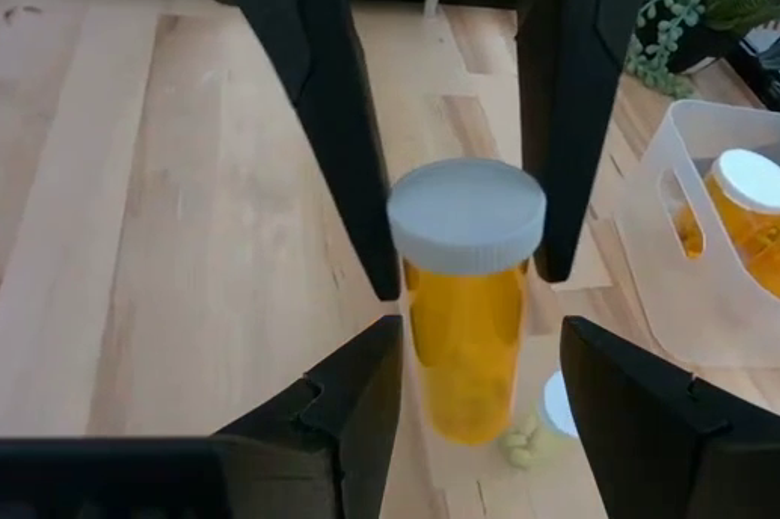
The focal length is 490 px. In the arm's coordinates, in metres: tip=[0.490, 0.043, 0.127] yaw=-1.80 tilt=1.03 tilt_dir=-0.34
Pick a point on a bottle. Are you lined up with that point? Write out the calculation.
Bottle: at (465, 316)
Where the gripper would land if lowered vertically: (489, 330)
Offset right in the image ≈ -0.011 m
Offset up in the image ≈ -0.013 m (measured parallel to the ground, though from here the point appears above the landing spot)
Image right, in the arm's axes = (cos(yaw), sin(yaw)) = (cos(-1.80), sin(-1.80)) = (-0.227, -0.974)
Image up, in the arm's axes = (-sin(yaw), cos(yaw)) = (0.974, -0.227)
Move = offset right · image right + offset up · image up = -0.011 · (-0.227, -0.974) + (-0.013) · (0.974, -0.227) = (-0.010, 0.014) m
Target = tip + move = (0.490, 0.043) + (-0.010, 0.014) = (0.480, 0.057) m
Length of the move = √((-0.010)² + 0.014²) = 0.017 m
Lined up (within 0.02 m)? 0.017 < 0.02, so yes
